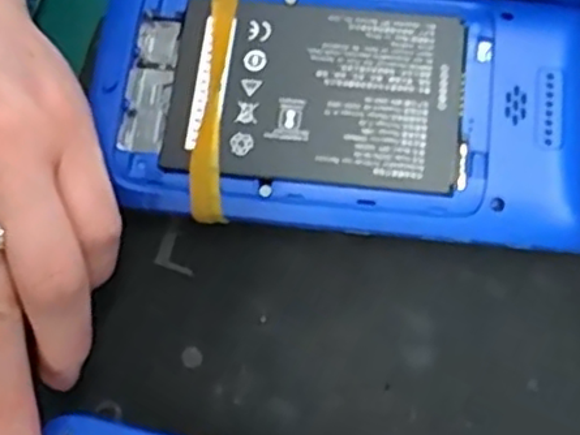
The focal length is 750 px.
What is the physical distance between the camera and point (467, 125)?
0.224m

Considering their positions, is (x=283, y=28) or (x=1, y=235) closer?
(x=1, y=235)

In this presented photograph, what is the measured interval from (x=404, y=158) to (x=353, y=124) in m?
0.019

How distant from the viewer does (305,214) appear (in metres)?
0.232

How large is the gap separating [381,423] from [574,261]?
0.079 meters

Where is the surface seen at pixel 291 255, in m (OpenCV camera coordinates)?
(0.001, 0.012, 0.242)

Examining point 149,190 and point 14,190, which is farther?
point 149,190

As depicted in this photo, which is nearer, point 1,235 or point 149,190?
point 1,235

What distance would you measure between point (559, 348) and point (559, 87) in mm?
81

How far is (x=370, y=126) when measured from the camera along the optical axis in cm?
22.7

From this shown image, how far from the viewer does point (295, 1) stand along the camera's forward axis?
0.241 m

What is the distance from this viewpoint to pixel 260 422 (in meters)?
0.236

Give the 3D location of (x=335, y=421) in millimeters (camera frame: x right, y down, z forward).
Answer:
(14, 61, 233)

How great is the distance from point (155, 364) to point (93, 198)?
0.188 ft

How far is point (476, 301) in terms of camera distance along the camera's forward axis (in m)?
0.235

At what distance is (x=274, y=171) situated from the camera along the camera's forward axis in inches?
9.04

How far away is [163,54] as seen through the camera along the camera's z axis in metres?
0.248

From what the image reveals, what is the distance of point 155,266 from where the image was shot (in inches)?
9.75

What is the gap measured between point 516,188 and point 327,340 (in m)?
0.075

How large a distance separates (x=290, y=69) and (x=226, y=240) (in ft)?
0.191

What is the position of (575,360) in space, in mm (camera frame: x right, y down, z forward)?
(89, 44, 230)
